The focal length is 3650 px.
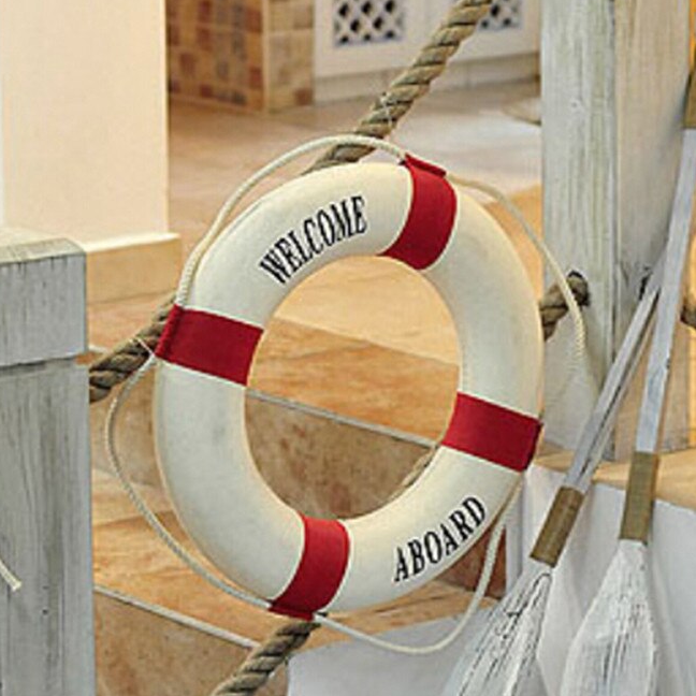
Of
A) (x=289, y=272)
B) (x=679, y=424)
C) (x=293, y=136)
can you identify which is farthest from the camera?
(x=293, y=136)

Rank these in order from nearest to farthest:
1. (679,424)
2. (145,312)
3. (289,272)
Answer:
1. (289,272)
2. (679,424)
3. (145,312)

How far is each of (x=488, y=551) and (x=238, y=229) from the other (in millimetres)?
649

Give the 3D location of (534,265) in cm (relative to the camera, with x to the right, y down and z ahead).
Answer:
(29, -13, 569)

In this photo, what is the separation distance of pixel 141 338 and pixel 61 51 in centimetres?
168

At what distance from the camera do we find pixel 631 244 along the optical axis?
4139 millimetres

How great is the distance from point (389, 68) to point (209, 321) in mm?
5133

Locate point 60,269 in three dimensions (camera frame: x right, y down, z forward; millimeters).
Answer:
(-256, -70, 3245)

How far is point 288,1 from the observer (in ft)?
27.6

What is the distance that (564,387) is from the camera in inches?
165

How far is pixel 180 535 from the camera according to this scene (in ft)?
15.1

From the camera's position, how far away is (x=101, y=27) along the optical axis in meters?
5.32

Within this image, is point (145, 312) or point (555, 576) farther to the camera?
point (145, 312)

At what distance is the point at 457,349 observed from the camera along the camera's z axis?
505 centimetres

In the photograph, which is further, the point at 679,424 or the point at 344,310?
the point at 344,310

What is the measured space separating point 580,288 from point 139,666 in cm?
69

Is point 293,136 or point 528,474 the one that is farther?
point 293,136

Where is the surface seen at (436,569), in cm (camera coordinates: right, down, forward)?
(9, 24, 391)

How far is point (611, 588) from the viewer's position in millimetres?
3915

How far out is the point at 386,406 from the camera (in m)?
4.56

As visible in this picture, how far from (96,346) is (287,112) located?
3.39 metres

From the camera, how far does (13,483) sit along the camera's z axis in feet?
10.7

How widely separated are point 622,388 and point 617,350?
0.08 m
